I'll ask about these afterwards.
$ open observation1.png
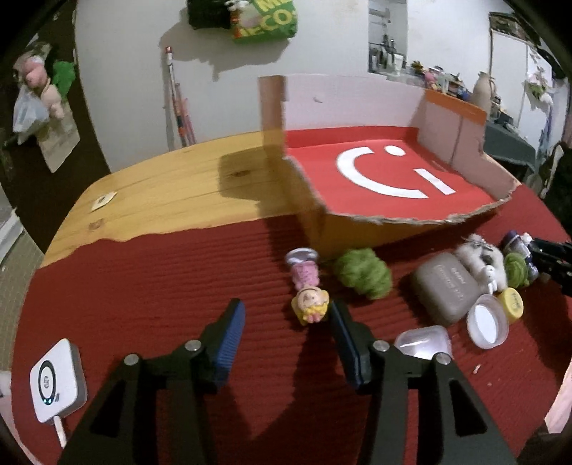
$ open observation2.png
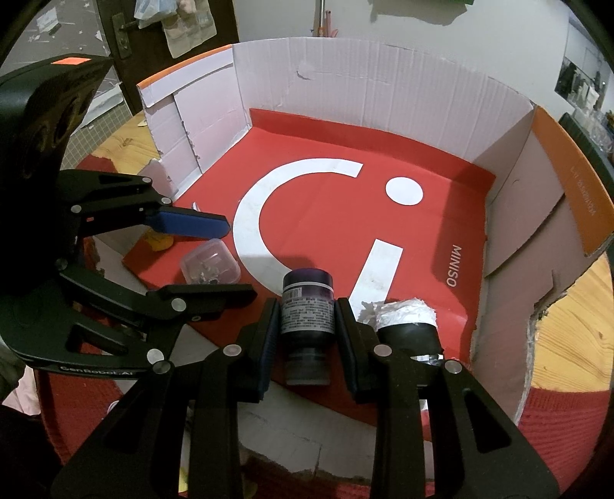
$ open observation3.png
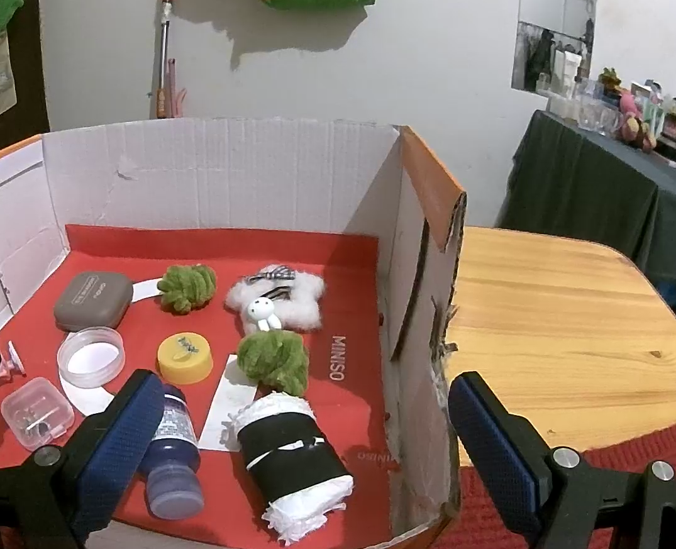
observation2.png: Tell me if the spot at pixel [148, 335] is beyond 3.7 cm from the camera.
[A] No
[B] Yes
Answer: [B]
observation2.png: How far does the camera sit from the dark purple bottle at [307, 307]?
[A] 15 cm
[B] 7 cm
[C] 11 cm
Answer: [C]
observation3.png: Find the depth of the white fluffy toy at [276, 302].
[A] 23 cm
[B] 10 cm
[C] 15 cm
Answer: [A]
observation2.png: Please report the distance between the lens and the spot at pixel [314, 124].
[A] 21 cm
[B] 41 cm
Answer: [A]
